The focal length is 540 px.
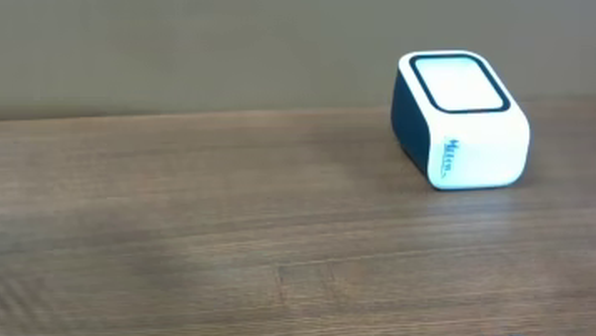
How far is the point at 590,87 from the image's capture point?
0.716 meters

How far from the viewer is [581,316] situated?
0.368 meters

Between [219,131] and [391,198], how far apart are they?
20.2 centimetres

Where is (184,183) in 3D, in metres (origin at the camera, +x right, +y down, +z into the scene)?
(-0.103, 0.014, 0.480)

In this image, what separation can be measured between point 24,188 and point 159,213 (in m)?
0.133

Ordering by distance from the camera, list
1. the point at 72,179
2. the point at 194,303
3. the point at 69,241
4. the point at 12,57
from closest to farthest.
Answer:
the point at 194,303 → the point at 69,241 → the point at 72,179 → the point at 12,57

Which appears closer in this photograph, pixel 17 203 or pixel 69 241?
pixel 69 241

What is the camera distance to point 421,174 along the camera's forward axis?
52.2cm

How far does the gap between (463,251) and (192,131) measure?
0.980 ft

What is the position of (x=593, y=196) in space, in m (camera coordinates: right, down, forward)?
(0.250, 0.025, 0.505)

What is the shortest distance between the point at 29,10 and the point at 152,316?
0.379 m

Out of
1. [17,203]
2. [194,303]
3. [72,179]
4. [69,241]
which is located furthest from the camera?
[72,179]

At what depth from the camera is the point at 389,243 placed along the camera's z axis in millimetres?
423

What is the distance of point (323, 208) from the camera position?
45.9cm

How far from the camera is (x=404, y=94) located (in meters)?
0.529

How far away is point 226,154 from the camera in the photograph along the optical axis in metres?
0.534

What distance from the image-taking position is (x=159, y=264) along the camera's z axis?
1.243 feet

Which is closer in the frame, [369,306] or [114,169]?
[369,306]

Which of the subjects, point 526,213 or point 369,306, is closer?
point 369,306

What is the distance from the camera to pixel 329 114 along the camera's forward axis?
25.00 inches

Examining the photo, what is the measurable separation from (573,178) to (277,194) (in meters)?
0.273

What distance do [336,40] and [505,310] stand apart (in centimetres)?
35.5

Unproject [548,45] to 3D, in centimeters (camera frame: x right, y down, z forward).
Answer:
(28.5, -14.1, 67.6)
